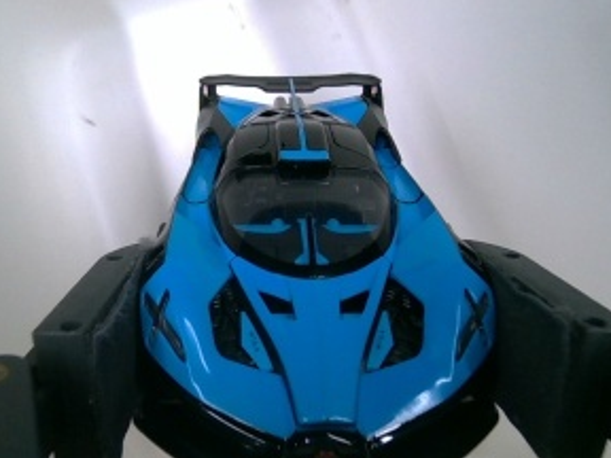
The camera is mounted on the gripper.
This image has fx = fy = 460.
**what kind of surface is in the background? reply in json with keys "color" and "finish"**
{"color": "whitish grey", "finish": "smooth and a bit shiny"}

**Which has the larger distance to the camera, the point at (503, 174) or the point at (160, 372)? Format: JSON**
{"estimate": "point at (503, 174)"}

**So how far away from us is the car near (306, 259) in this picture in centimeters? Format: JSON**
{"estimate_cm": 8.1}

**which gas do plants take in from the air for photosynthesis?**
carbon dioxide

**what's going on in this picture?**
a blue and black toy sports car sits between two dark gripper fingers on a pale, shiny surface.

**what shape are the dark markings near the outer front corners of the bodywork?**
x shapes

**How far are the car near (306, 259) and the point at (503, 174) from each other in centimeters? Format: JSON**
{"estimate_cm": 20.6}

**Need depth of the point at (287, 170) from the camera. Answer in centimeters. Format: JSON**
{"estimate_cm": 9.3}

